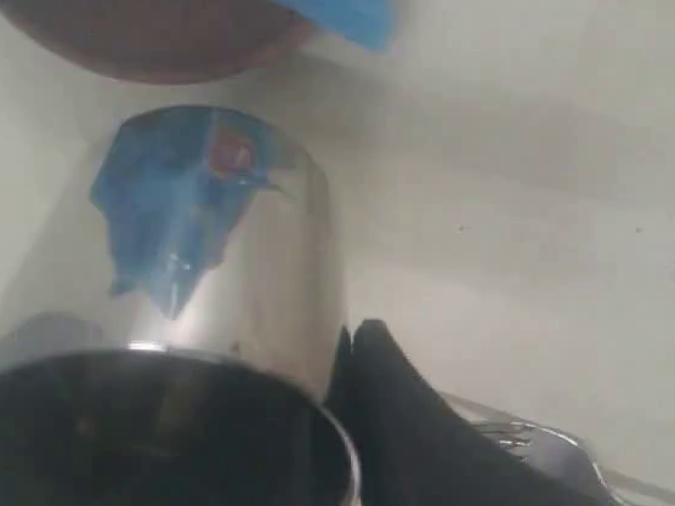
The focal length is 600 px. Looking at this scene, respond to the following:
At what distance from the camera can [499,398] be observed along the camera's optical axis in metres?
0.22

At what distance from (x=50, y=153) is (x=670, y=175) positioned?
218mm

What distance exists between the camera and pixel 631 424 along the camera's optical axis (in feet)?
0.68

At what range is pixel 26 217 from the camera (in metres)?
0.24

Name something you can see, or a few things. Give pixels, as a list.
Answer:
- steel cup (223, 254)
- plate (137, 24)

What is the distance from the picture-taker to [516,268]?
200 mm

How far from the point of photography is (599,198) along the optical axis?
18.7 centimetres

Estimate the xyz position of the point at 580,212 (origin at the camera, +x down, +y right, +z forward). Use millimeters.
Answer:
(-13, 77, 189)

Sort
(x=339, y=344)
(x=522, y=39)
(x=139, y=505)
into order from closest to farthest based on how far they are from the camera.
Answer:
(x=139, y=505) → (x=339, y=344) → (x=522, y=39)

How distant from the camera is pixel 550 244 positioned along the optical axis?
0.639 feet

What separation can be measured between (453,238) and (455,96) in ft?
0.15

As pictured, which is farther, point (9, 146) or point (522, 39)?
point (9, 146)

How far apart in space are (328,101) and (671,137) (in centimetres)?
10.5

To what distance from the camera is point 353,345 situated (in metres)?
0.10

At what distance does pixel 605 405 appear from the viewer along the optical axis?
207 millimetres

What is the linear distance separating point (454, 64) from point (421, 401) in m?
0.13

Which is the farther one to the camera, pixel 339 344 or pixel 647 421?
pixel 647 421

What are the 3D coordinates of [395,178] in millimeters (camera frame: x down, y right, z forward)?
(-25, 19, 200)
